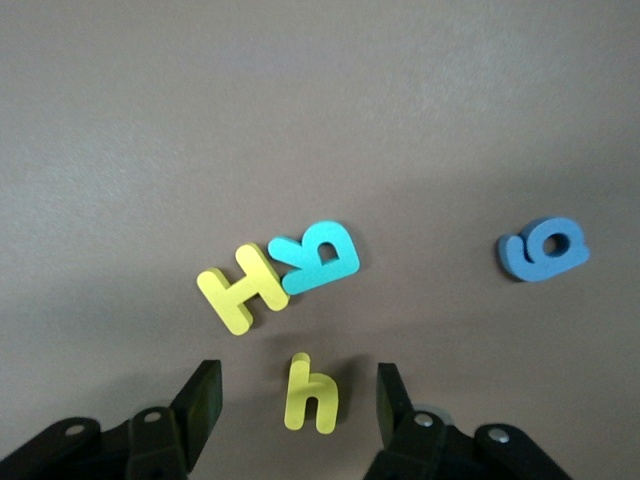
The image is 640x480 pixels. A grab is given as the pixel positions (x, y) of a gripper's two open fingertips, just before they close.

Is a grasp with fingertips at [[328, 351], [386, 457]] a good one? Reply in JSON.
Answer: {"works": false, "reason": "slips"}

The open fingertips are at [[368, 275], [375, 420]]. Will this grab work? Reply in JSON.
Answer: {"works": false, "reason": "misses"}

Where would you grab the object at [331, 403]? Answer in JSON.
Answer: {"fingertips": [[264, 388], [361, 393]]}

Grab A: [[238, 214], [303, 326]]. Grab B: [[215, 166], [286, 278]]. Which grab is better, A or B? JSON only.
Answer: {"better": "A", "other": "finger_hits_object"}

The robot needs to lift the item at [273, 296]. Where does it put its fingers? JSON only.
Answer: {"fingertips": [[247, 213], [309, 319]]}

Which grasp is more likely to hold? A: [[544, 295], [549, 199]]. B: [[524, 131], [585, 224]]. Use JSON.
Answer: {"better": "A", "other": "slips"}

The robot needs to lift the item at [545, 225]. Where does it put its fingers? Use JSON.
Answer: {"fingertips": [[518, 199], [558, 295]]}

